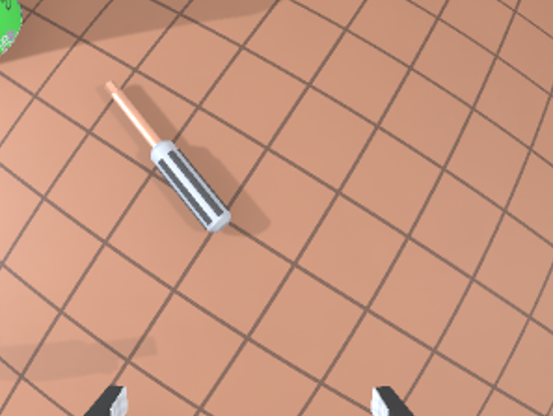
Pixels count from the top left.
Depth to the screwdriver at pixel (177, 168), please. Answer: Approximately 27.6 centimeters.
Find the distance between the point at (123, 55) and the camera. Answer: 30.6 centimeters or so.
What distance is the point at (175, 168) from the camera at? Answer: Roughly 27.6 centimeters from the viewpoint.
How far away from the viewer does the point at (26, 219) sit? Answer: 28.2 centimeters, roughly.
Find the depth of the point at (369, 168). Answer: I'd say 30.1 centimeters.
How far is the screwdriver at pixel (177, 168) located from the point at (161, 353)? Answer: Roughly 10.9 centimeters.
